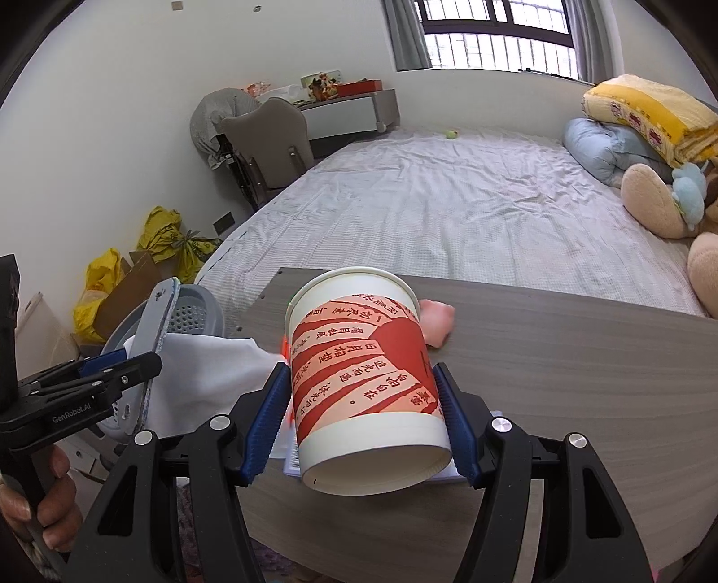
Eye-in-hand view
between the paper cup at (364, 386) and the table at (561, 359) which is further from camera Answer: the table
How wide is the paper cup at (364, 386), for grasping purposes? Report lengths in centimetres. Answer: 5.2 centimetres
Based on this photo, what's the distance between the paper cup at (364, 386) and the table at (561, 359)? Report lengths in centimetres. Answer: 22.2 centimetres
